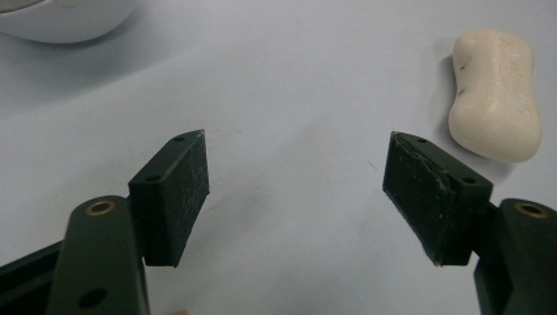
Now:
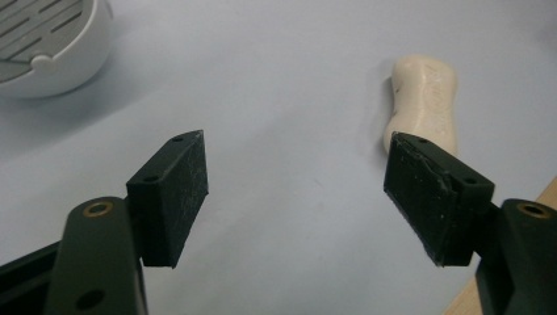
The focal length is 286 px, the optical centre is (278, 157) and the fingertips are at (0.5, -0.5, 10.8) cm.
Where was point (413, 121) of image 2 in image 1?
[489, 98]
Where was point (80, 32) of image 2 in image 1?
out of view
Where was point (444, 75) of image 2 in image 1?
[521, 50]
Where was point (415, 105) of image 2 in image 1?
[490, 82]
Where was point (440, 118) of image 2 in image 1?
[522, 97]
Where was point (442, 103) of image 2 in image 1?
[522, 79]
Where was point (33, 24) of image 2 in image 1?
out of view
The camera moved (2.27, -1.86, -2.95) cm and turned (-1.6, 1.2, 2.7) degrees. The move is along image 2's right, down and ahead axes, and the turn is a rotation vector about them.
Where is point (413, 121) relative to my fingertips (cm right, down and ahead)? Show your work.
Same point in image 1: (489, 98)
Lens distortion: small
With the camera's turn undone = (489, 98) rotated by (1.6, -1.2, -2.7) degrees = (478, 81)
Shift in x = 478 - 413 = 65 px
Pixels from centre = 478 - 278 = 200 px
Depth = (focal length * move right - pixels from centre * move ahead) / shift = (286 * 2.27 - 200 * (-2.95)) / 65 = (649.22 - (-590)) / 65 = 1239.22 / 65 = 19.1 cm
Right of the camera = (x - centre x) * depth / focal length = (413 - 278) * 19.1 / 286 = 9.0 cm
Down from the camera = (y - centre y) * depth / focal length = (121 - 157) * 19.1 / 286 = -2.4 cm
Offset = (right, down, depth) - fingertips = (9.0, -2.4, 19.1) - (0.5, -0.5, 10.8) = (8.5, -1.9, 8.3) cm
Between the fingers? no
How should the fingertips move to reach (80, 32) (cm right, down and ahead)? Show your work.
Same point in image 1: out of view, so can't triangulate
Estimated depth ≈ 14.0 cm
Right of the camera = (x - centre x) * depth / focal length = (80 - 278) * 14.0 / 286 = -9.7 cm
Down from the camera = (y - centre y) * depth / focal length = (32 - 157) * 14.0 / 286 = -6.1 cm
Offset = (right, down, depth) - fingertips = (-9.7, -6.1, 14.0) - (0.5, -0.5, 10.8) = (-10.2, -5.6, 3.2) cm
Between the fingers? no
